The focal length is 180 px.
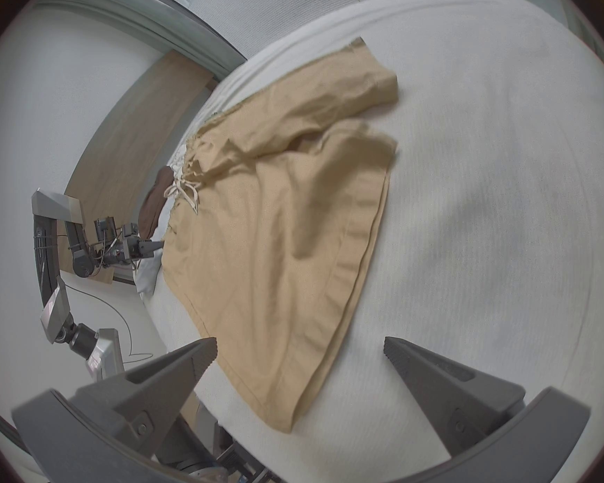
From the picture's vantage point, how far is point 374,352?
0.10m

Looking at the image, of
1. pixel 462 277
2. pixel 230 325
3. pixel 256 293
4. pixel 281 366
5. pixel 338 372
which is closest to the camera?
pixel 462 277

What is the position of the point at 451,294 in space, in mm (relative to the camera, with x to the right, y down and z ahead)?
(86, 29, 83)

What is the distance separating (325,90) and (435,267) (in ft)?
0.64

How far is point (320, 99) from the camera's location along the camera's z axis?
16.2cm

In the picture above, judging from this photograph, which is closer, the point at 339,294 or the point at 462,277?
the point at 462,277

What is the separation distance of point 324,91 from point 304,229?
0.494 feet

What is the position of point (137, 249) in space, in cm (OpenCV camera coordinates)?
(-39.1, 1.5, 33.8)

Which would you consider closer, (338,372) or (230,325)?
(338,372)

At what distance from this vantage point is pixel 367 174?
0.439ft

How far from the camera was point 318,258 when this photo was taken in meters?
0.14

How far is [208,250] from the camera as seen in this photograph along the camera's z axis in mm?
264

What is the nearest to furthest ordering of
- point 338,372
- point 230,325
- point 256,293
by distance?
point 338,372
point 256,293
point 230,325

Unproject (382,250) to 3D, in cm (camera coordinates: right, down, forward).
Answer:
(5.4, 0.6, 11.6)

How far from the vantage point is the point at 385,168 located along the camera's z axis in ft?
0.42

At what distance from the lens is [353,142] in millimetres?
120

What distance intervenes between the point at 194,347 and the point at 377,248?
123mm

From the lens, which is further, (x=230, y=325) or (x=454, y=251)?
(x=230, y=325)

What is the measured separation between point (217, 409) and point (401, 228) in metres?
0.28

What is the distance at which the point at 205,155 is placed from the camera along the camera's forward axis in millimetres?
316

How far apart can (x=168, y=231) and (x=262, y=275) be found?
0.35 metres

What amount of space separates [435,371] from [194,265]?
0.33 m

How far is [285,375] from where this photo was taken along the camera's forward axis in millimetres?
123
